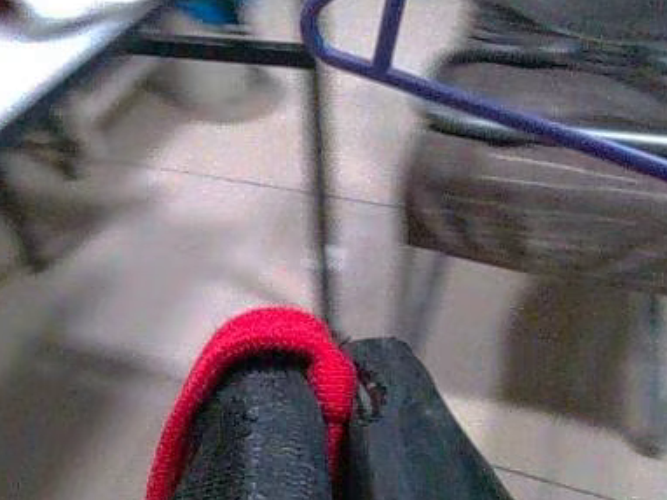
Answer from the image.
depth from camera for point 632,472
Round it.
Along the camera's viewing axis, point 632,472 is 98 cm out.
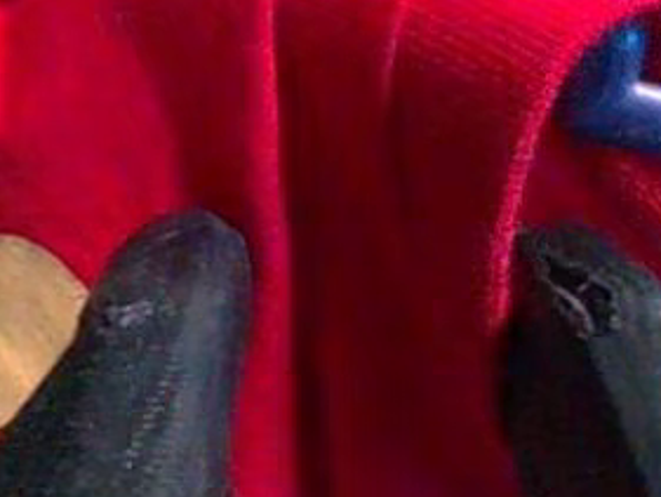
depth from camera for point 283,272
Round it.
Along the camera's viewing axis, point 283,272 is 10 cm out.
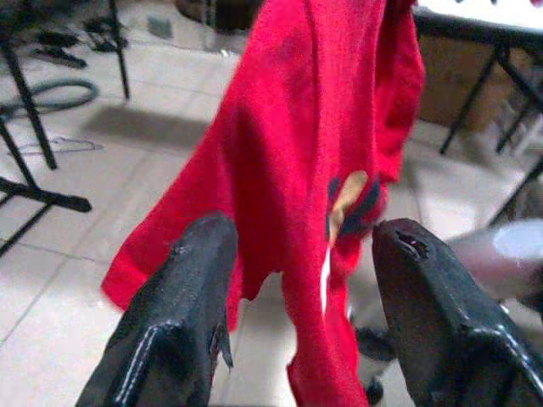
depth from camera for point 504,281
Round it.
Along the camera's viewing axis, point 504,281 is 38 cm out.
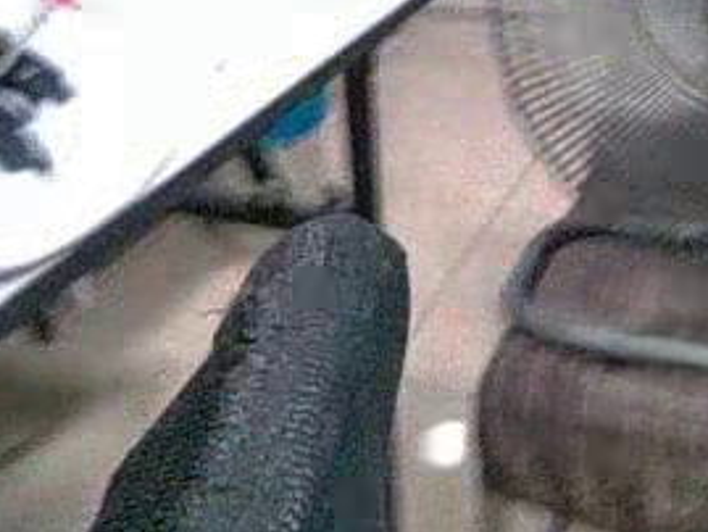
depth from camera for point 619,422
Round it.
Along the camera's viewing axis, point 619,422 is 84 cm out.
